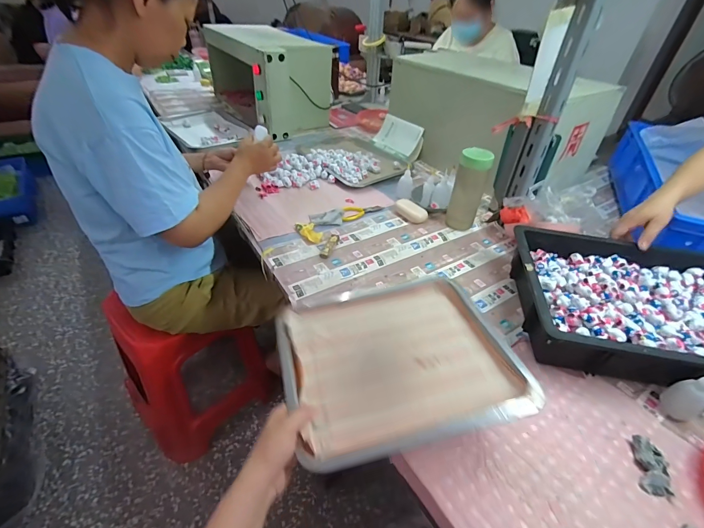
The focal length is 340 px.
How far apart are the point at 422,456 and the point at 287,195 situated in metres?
0.681

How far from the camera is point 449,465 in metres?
0.452

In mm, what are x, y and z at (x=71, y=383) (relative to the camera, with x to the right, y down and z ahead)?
(-1009, 429, 1238)

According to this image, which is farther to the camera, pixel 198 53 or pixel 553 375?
pixel 198 53

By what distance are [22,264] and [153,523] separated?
1.313 meters

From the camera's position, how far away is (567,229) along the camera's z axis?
74.1cm

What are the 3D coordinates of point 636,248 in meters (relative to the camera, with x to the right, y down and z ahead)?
(0.558, -0.030, 0.676)

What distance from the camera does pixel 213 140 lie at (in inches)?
44.12

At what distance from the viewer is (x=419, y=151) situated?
1.100 meters

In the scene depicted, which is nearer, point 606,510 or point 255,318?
point 606,510

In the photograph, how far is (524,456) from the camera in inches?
18.13

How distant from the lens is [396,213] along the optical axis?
863 mm

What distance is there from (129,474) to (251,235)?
2.961ft

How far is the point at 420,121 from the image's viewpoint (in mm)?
1074

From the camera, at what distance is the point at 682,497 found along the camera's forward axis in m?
0.428

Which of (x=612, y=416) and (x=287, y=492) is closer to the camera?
(x=612, y=416)

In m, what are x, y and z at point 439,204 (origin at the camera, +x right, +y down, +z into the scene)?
(0.224, -0.153, 0.878)

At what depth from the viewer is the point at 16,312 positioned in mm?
1383

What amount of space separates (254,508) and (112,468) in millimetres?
1048

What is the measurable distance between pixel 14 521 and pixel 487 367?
1378mm

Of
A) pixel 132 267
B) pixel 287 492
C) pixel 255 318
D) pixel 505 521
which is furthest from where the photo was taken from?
pixel 287 492

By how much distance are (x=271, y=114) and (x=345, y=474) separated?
1159 mm

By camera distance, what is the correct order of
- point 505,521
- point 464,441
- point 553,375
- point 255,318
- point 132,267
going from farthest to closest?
point 255,318 → point 132,267 → point 553,375 → point 464,441 → point 505,521
